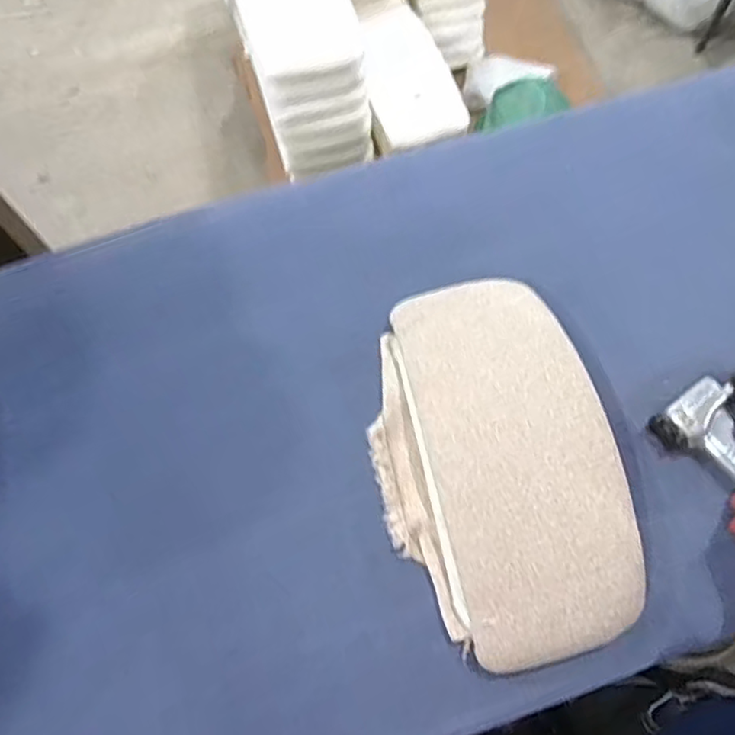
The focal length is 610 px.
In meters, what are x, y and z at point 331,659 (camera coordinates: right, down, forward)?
(-0.036, 0.318, 0.663)

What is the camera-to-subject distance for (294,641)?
68.3 centimetres

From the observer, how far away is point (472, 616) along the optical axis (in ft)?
2.005

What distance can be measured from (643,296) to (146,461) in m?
0.686

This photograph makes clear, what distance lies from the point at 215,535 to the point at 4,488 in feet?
0.839

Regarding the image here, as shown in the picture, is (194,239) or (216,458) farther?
(194,239)

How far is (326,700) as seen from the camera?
64.8cm

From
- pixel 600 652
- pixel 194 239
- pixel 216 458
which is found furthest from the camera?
pixel 194 239

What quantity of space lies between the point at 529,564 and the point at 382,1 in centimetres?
150.7

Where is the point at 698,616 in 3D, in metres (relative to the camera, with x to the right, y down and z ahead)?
(0.361, 0.273, 0.618)

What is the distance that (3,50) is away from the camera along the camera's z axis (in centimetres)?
233.0

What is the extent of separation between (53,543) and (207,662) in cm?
22.6

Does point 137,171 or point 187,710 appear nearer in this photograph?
point 187,710

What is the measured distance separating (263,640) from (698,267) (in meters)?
0.726

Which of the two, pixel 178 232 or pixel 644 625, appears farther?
pixel 178 232

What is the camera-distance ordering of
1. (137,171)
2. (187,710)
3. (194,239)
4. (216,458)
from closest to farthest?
(187,710) < (216,458) < (194,239) < (137,171)

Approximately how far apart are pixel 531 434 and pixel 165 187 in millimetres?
1807

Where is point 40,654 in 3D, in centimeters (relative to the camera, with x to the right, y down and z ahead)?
(-35.1, 31.5, 71.0)

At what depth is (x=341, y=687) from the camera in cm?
64.9

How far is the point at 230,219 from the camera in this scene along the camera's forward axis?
94.3cm

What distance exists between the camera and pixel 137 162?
213.1cm

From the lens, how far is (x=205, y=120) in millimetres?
2168

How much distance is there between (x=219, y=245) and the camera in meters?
0.906
